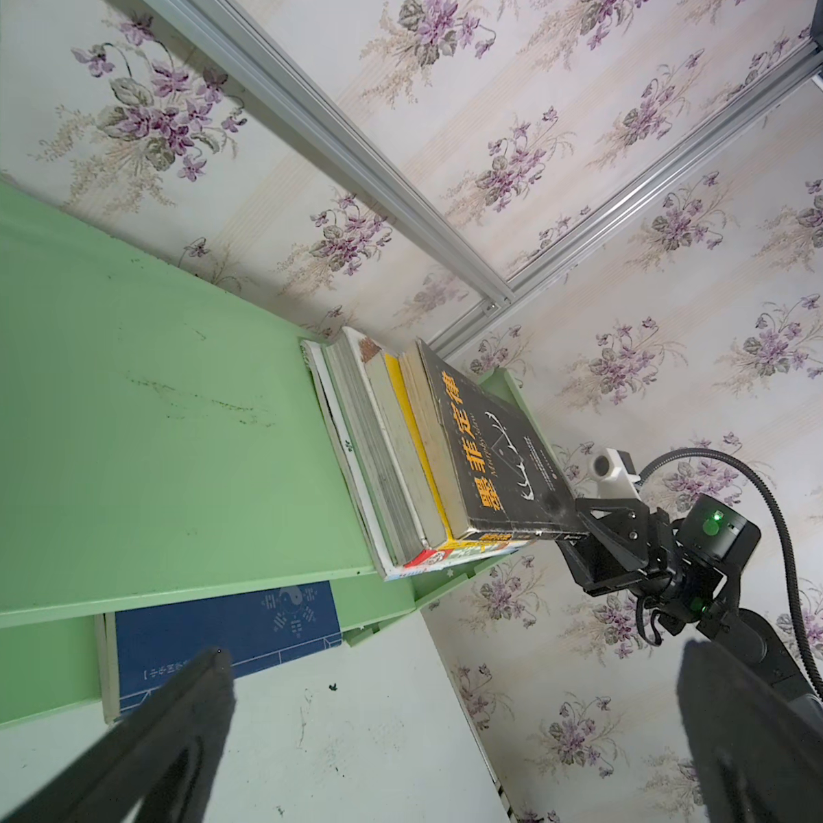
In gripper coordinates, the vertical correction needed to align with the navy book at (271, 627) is 8.8 inches down.
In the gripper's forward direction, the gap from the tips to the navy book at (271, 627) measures 7.5 inches.
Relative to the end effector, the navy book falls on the left.
